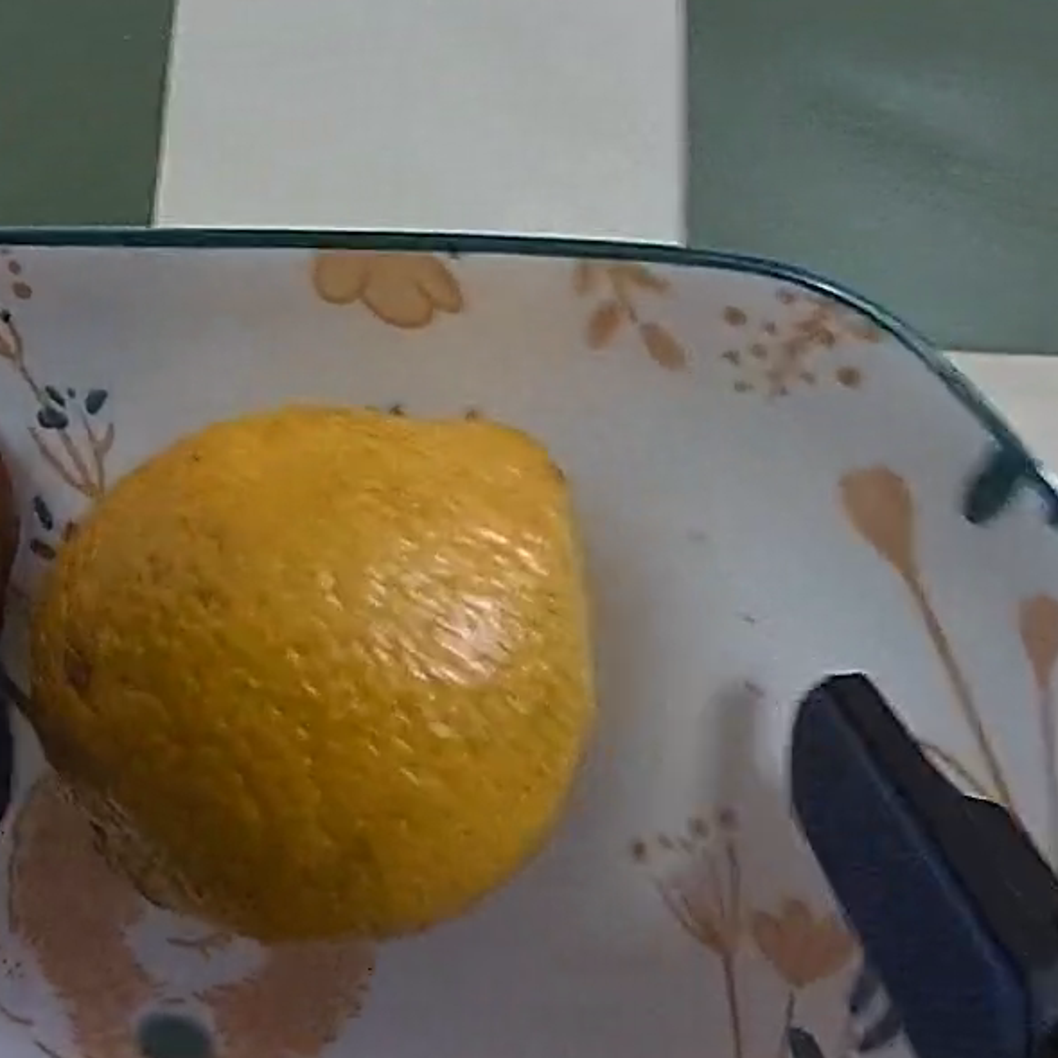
Prompt: Width across the small yellow citrus at (309, 643), please.
Response: About 57 millimeters

